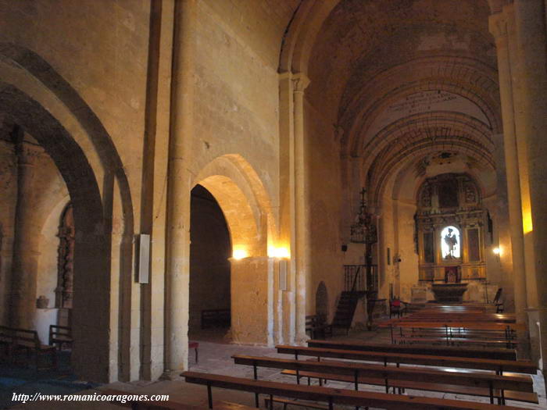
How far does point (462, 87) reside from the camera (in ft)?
63.4

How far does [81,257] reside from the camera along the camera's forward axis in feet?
25.1

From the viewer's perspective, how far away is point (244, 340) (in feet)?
38.9

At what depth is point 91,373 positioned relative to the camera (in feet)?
23.9

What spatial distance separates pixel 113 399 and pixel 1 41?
456 cm

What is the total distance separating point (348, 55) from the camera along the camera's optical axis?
17.4m

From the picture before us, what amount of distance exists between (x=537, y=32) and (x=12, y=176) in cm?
1110

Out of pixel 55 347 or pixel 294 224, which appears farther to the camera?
pixel 294 224

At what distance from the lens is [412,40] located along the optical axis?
1794cm

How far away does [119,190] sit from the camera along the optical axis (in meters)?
7.68

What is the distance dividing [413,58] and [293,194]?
963 cm

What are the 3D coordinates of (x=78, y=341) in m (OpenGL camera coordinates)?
(-3.11, -2.18, -7.46)

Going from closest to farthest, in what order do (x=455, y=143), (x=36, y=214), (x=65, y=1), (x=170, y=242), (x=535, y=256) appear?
1. (x=535, y=256)
2. (x=65, y=1)
3. (x=170, y=242)
4. (x=36, y=214)
5. (x=455, y=143)

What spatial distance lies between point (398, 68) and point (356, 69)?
183 cm

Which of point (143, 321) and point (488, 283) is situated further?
point (488, 283)

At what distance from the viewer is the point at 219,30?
10.6 m

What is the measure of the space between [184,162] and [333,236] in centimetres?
1035

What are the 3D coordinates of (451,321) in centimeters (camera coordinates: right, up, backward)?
(441, -289, -1160)

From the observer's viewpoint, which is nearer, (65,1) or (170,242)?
(65,1)

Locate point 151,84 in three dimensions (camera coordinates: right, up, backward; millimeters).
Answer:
(-2136, 2115, -8219)

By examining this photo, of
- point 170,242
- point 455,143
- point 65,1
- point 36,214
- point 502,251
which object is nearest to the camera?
point 65,1

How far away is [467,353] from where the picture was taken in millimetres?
6371

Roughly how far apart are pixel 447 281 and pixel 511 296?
54.1ft
